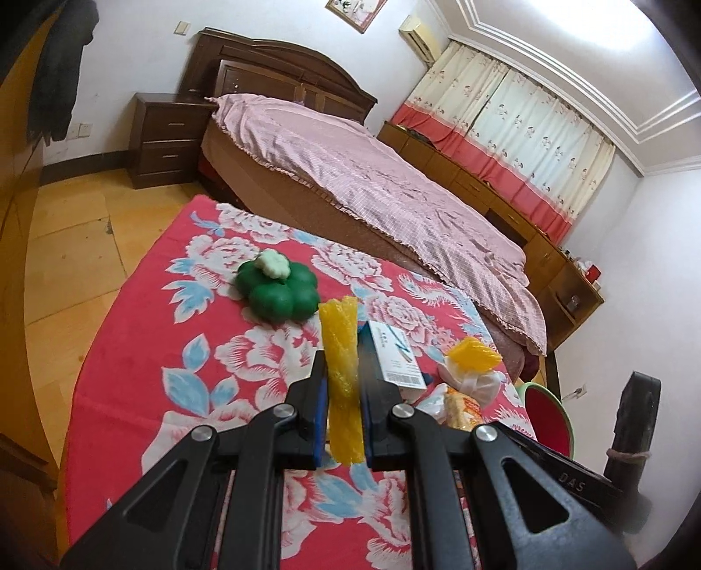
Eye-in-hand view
How far away from the viewer does the red floral tablecloth @ <145, 350> sit? Report lengths in mm. Answer in a sentence.
The depth is 174 mm.
Compute the depth of the spot at <293, 187> in camera coordinates. Report lengths in mm. Tell me briefly.
963 mm.
the depth at the spot at <512, 138>? Report lengths in mm. Tell me briefly.
Close to 2442 mm.
At what distance from the camera does the spot at <524, 211> appear? Report lengths in mm. Tell me briefly.
2657 mm.
Which has the larger distance to the camera, the spot at <403, 479> or the spot at <209, 114>? Answer in a sentence.
I think the spot at <209, 114>.
What's the z-distance of the spot at <205, 116> from the camera? Report lengths in mm. Tell me briefly.
Estimated at 1102 mm.
Estimate how far from the lens the spot at <342, 164> is. Report lengths in mm. Answer in a sentence.
The camera is 1075 mm from the spot at <342, 164>.
